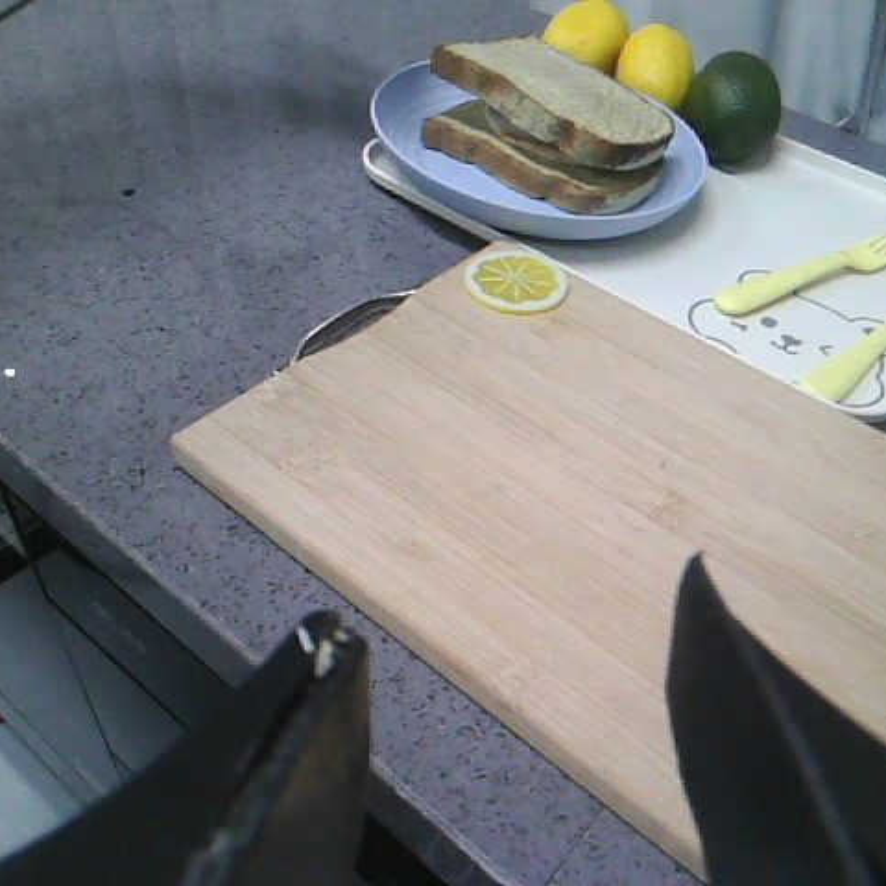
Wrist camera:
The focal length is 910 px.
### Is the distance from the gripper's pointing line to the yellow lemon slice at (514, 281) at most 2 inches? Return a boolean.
true

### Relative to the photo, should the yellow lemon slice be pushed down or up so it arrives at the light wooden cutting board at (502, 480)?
down

